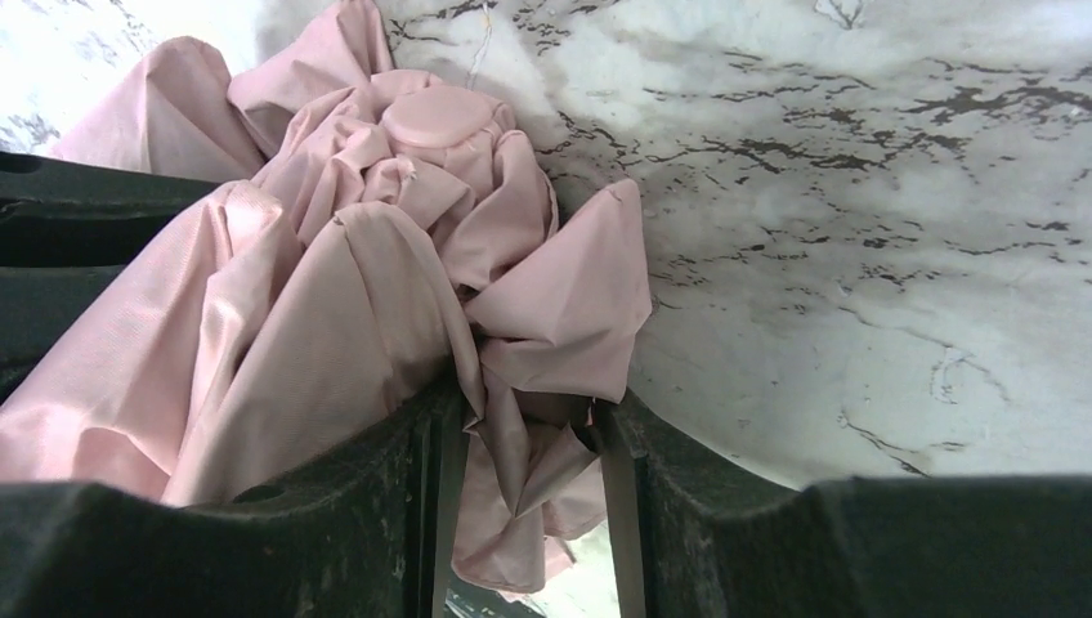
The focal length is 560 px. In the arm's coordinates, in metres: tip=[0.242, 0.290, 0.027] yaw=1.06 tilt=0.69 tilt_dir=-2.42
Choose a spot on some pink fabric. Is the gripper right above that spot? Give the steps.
Pink fabric: pixel (380, 260)
Going straight down, the gripper lands at: (560, 355)
Gap right in the picture ≈ -0.005 m
Gap up in the picture ≈ 0.054 m
Picture right, in the arm's axes = (cos(yaw), sin(yaw)) = (cos(1.06), sin(1.06)) = (0.489, 0.872)
Picture up, in the arm's axes = (-sin(yaw), cos(yaw)) = (-0.872, 0.489)
Move = gap right * picture right + gap up * picture up = -0.005 * (0.489, 0.872) + 0.054 * (-0.872, 0.489) = (-0.050, 0.022) m
Target = tip + move = (0.242, 0.290) + (-0.050, 0.022) = (0.192, 0.312) m
Length of the move = sqrt((-0.050)^2 + 0.022^2) = 0.055 m
Lined up (within 0.02 m)? 0.055 >= 0.02, so no
